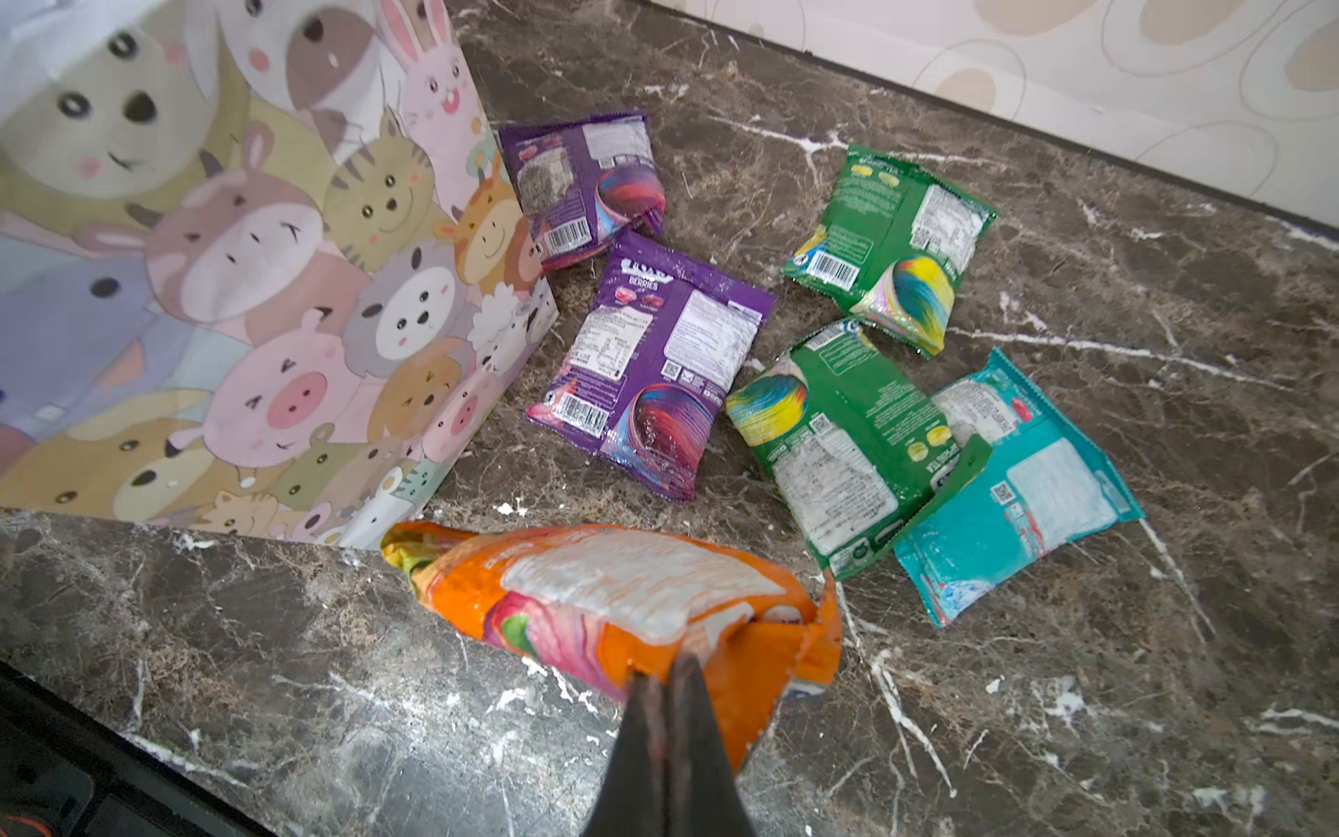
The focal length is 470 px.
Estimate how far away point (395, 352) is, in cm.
23.2
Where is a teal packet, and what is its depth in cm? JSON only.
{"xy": [1039, 492], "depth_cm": 30.9}
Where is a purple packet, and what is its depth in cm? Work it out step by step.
Position in the image: (644, 379)
Edges: (607, 459), (696, 262)
Size in pixels = √((696 − 607)² + (459 − 262)²) = 216 px
Real size ≈ 15.9 cm
Distance from the camera = focal length × real size ÷ size in pixels = 470 × 15.9 ÷ 216 = 34.6 cm
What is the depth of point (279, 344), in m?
0.18
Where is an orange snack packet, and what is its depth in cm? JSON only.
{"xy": [602, 600], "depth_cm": 10.4}
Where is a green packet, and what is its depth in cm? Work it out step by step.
Position in the image: (890, 248)
Edges: (827, 208), (960, 282)
Size in pixels = √((960 − 827)² + (282 − 208)²) = 152 px
Real size ≈ 11.9 cm
Distance from the camera = focal length × real size ÷ size in pixels = 470 × 11.9 ÷ 152 = 36.8 cm
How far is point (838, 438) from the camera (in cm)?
30.8
